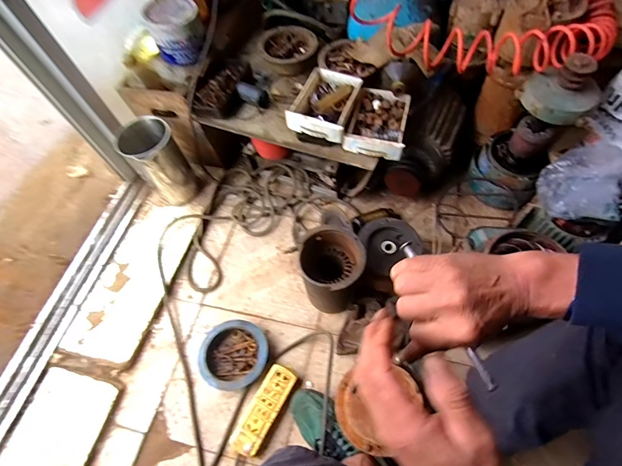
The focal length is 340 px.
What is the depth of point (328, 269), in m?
0.708
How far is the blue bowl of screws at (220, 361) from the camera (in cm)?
77.3
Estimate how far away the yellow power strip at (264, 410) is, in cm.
73.6
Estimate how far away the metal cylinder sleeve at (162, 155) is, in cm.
91.0
